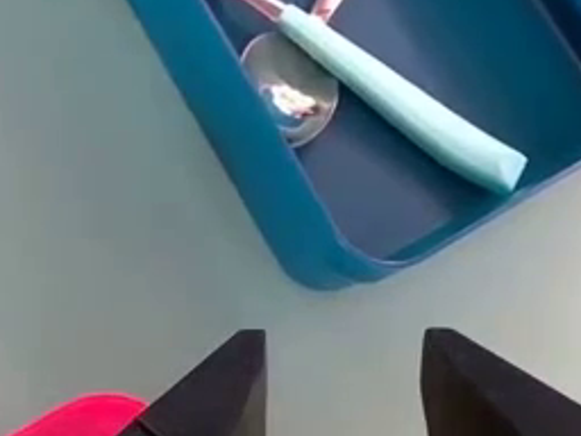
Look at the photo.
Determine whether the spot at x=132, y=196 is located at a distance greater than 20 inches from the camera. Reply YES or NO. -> NO
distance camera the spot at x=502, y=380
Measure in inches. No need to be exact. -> Roughly 3 inches from the viewpoint.
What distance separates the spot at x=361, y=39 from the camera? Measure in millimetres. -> Approximately 303 millimetres.
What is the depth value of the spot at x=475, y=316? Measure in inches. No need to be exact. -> Roughly 11 inches from the viewpoint.
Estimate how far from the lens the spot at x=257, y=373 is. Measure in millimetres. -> The camera is 88 millimetres from the spot at x=257, y=373.
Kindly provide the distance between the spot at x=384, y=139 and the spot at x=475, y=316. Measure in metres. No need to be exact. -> Roughly 0.08 metres in a straight line.
